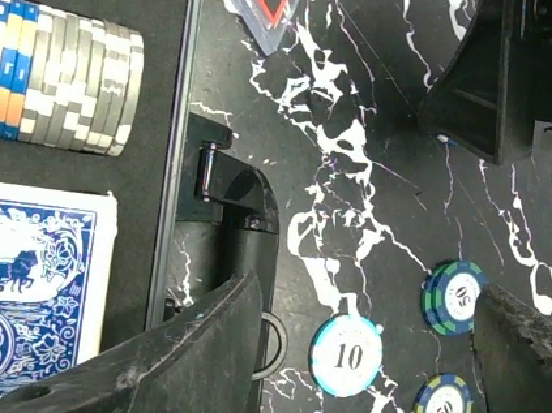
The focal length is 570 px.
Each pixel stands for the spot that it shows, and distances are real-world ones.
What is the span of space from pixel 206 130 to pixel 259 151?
0.208 feet

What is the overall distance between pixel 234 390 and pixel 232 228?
0.11 m

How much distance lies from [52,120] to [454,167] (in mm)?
214

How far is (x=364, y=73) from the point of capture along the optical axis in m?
0.28

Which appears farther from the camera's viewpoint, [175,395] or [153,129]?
[153,129]

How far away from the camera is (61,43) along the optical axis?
16.3 centimetres

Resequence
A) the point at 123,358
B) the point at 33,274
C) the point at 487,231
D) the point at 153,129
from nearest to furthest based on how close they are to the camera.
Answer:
the point at 123,358 → the point at 33,274 → the point at 153,129 → the point at 487,231

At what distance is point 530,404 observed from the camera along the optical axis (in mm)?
89

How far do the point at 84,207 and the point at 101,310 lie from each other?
3.0 centimetres

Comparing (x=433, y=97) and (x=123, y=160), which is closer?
(x=123, y=160)

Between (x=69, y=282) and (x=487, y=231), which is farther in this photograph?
(x=487, y=231)

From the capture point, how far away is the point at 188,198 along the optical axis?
7.71 inches

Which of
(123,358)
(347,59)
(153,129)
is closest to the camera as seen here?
(123,358)

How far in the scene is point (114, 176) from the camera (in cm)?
18.3

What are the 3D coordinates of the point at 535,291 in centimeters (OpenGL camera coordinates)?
(16.4, -5.4, -33.4)

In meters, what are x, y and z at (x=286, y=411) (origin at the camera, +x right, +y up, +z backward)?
(0.005, -0.095, -0.261)

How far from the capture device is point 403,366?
0.29 metres

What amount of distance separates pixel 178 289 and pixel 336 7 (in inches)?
6.07

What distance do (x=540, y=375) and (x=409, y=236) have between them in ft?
0.70

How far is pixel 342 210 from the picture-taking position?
0.28 meters

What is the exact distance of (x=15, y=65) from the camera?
0.516 ft

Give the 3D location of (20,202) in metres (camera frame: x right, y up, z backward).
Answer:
(-0.068, 0.001, -0.167)

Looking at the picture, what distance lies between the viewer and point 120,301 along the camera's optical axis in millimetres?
182
